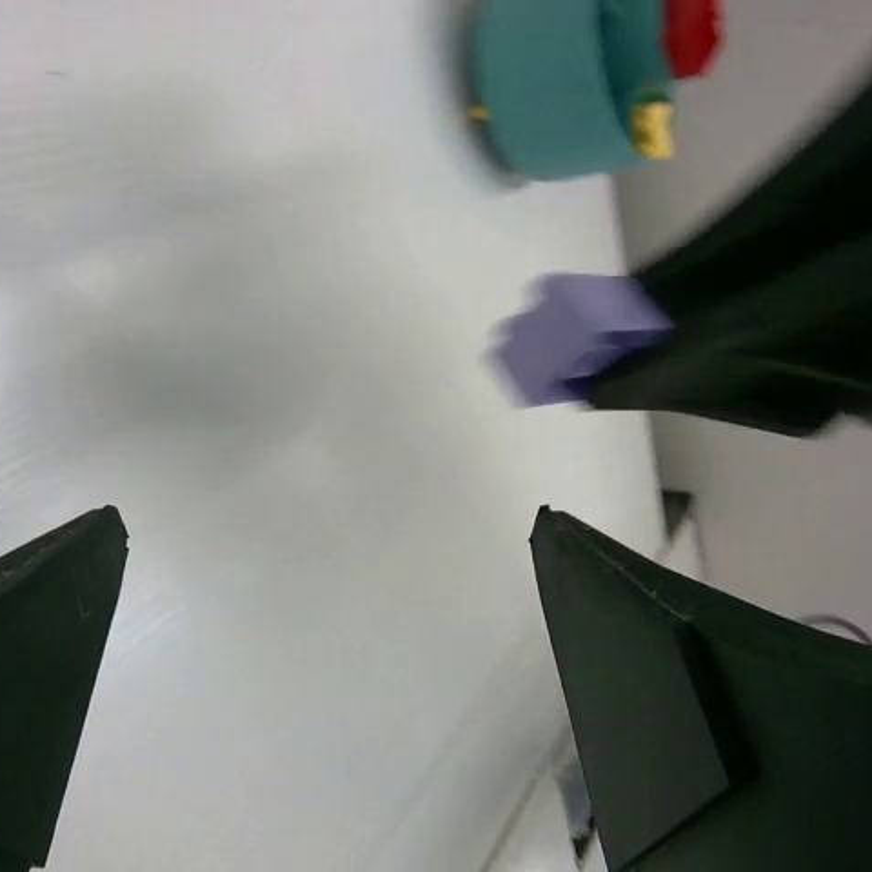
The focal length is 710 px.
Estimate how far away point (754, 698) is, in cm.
6.8
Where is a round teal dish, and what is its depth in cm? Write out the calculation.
Pixel: (558, 100)
Opposite edges: (473, 89), (671, 89)
Size in the image = 671 - 473 = 198 px
Actual size ~ 12.5 cm
Distance = focal length * actual size / size in the image = 710 * 12.5 / 198 = 44.8 cm
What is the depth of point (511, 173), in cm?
52.2
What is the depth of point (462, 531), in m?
0.47
